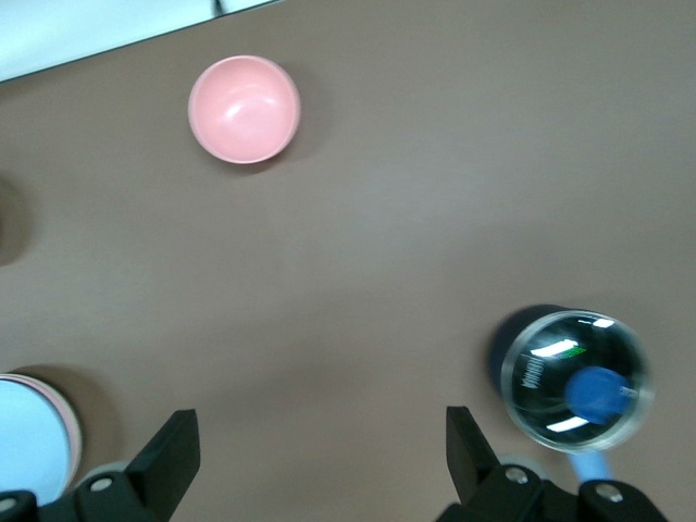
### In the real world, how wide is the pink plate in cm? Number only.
14

